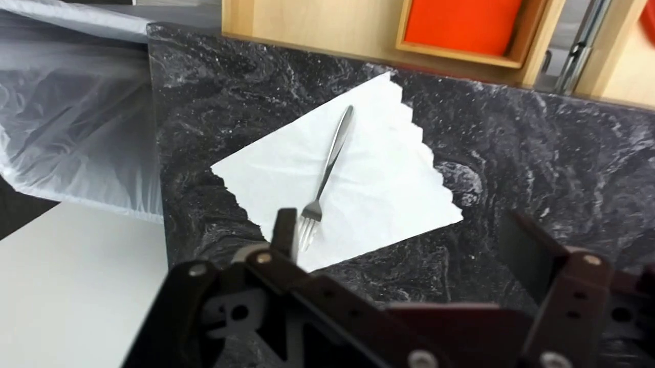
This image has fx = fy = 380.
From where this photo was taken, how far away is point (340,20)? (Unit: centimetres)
That's 51.2 cm.
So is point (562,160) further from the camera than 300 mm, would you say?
yes
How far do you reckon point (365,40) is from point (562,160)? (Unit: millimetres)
Around 289 mm.
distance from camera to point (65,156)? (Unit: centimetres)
Its depth is about 77.4 cm.
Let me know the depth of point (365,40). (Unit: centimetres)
Roughly 51.7 cm from the viewpoint.
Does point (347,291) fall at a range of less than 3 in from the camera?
no
